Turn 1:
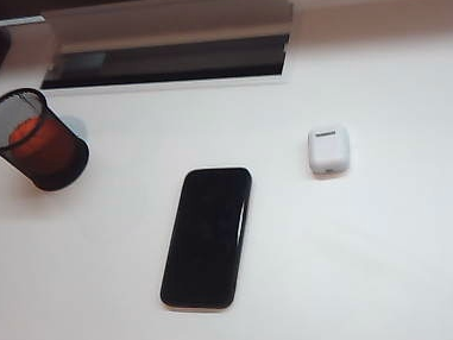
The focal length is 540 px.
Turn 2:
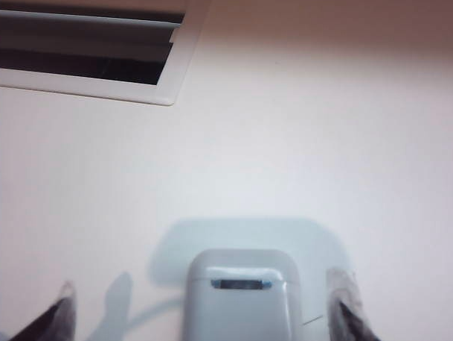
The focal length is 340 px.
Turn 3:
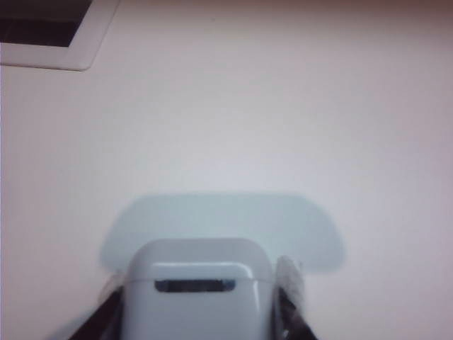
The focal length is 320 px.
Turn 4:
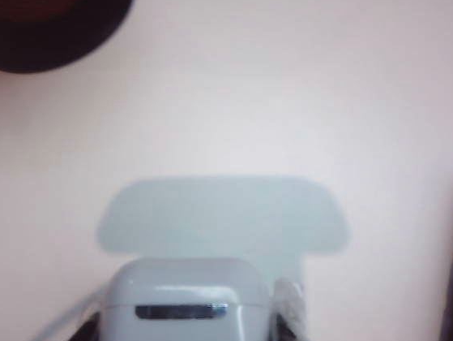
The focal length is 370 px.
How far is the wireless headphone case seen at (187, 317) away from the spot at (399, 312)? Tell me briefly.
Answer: Just about 67 millimetres.
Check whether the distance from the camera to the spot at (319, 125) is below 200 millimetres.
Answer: yep
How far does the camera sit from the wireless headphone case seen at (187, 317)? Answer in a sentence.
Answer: It's about 90 millimetres away.
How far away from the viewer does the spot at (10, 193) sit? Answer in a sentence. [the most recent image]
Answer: I'd estimate 142 millimetres.
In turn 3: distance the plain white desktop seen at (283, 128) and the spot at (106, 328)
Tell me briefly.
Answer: ~96 millimetres
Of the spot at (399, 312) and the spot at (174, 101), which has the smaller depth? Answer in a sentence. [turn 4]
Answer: It's the spot at (399, 312).
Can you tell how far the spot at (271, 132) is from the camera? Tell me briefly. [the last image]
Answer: 143 millimetres from the camera.
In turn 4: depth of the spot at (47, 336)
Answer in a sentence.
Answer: That's 119 millimetres.
